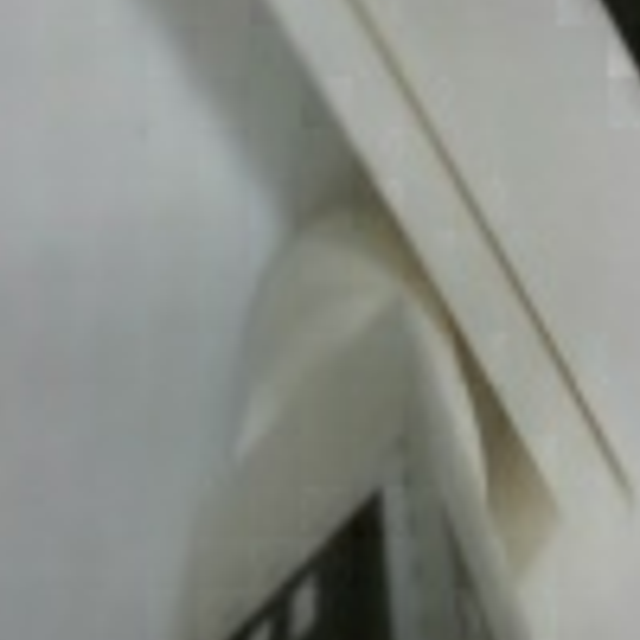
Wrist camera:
Operator: How far back from the lens is point 80,144, in millimeters?
Robot: 149
Operator: point 592,99 or point 336,163 nearer to camera
Robot: point 592,99
Operator: i need the depth for point 156,150
(in millimeters)
Robot: 149
